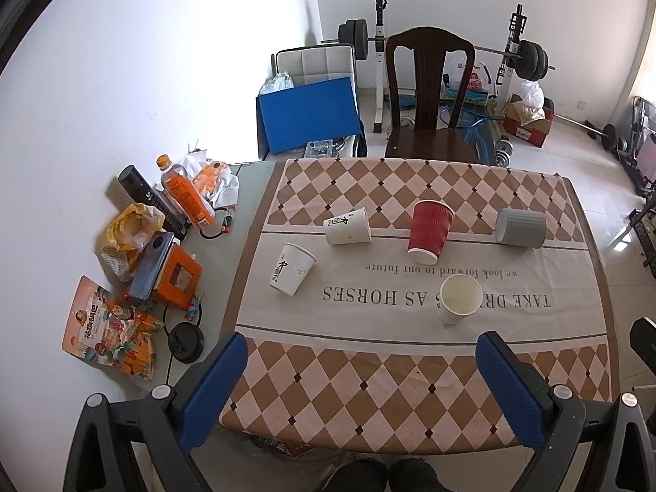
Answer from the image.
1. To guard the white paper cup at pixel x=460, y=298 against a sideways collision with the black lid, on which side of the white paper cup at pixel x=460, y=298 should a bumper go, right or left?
left
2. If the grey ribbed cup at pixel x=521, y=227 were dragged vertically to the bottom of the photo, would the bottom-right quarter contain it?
yes
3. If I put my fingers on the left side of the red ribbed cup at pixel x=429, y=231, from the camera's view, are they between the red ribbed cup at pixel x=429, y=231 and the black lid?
yes
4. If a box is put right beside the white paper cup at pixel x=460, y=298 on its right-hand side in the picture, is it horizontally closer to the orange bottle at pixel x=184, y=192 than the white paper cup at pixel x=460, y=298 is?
no
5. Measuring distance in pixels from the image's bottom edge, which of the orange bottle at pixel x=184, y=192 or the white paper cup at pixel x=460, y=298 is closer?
the white paper cup
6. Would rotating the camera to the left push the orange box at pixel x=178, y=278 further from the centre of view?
no
